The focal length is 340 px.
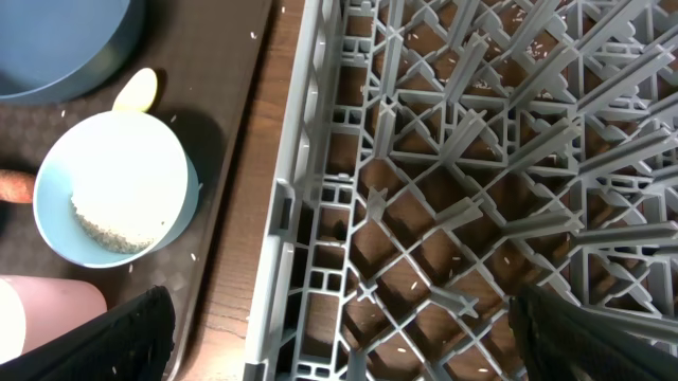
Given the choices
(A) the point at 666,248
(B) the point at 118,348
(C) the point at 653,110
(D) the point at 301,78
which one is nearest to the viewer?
(B) the point at 118,348

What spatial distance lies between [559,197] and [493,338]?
0.382ft

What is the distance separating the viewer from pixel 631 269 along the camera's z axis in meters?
0.248

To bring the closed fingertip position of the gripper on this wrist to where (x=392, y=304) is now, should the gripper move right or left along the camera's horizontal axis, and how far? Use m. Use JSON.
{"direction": "right", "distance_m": 0.044}

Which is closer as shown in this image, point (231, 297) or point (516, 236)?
point (516, 236)

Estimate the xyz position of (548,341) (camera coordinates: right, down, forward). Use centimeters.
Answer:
(5.0, 3.6, 8.1)

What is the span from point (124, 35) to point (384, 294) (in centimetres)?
30.9

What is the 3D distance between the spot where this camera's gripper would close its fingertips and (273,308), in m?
0.103

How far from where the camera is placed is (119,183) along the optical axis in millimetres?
288

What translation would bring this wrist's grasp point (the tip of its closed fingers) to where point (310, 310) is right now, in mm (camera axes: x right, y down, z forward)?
(-19, 59, 170)

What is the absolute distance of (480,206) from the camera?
0.272 metres

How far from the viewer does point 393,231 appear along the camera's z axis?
0.275m

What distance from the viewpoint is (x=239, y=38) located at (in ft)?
1.069

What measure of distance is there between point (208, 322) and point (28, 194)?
18.5 cm

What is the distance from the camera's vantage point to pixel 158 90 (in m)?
0.320

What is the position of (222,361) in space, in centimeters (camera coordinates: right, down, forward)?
(-8.8, 13.4, 26.6)

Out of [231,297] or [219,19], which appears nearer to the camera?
[231,297]

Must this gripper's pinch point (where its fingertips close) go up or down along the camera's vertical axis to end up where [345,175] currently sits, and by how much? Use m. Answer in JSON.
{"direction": "up", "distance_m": 0.046}

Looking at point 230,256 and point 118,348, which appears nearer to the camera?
point 118,348

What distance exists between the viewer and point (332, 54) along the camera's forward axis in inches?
10.51

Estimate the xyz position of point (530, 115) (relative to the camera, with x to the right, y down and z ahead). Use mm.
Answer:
(156, -59, 274)

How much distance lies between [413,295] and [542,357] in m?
0.188

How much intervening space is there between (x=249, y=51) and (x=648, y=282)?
0.373 metres

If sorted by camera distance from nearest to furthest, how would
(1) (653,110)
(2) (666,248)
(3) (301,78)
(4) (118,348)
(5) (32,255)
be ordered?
(4) (118,348)
(3) (301,78)
(2) (666,248)
(1) (653,110)
(5) (32,255)

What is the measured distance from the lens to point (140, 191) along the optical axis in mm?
288

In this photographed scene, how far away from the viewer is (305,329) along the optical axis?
0.263 meters

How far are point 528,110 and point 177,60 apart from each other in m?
0.317
